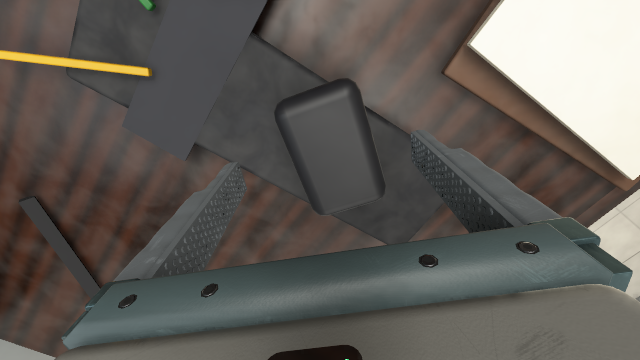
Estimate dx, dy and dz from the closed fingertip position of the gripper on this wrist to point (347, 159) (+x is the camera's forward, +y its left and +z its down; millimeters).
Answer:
(71, -24, -7)

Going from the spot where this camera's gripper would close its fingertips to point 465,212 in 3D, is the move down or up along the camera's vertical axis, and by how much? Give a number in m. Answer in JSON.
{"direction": "down", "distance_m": 0.029}

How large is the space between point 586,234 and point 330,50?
27.3 centimetres

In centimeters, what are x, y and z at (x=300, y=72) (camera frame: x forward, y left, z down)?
(28.4, 2.0, -11.2)

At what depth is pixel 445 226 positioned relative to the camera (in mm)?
392

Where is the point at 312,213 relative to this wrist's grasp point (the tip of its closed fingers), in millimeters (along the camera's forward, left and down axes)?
(175, 14, 61)

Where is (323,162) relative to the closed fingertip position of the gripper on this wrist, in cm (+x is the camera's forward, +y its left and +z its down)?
(7.3, 0.0, -0.4)

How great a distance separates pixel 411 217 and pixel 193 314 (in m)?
0.329

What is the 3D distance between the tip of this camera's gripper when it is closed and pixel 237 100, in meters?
0.147

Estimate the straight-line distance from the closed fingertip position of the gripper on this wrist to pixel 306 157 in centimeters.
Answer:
7.3

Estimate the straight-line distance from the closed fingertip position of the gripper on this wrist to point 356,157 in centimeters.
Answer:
7.8

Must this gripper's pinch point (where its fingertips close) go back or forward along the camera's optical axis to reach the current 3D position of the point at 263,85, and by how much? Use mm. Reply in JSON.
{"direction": "forward", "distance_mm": 81}

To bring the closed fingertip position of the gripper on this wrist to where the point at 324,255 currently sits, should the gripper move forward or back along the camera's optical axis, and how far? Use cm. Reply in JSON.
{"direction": "back", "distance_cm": 12.9}

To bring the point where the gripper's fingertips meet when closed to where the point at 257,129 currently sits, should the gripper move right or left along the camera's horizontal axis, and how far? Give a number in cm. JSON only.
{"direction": "left", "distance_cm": 7.4}

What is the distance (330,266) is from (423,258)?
2.4 centimetres

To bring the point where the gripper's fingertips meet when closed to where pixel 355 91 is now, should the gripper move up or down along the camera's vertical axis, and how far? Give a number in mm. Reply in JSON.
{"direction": "up", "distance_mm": 69}

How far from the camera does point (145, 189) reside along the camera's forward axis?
14.44 inches

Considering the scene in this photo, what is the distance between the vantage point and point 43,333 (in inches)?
19.31

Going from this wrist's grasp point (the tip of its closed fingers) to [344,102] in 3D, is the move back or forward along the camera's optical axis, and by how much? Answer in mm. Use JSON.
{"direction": "forward", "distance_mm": 47}

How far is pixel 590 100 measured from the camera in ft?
0.938
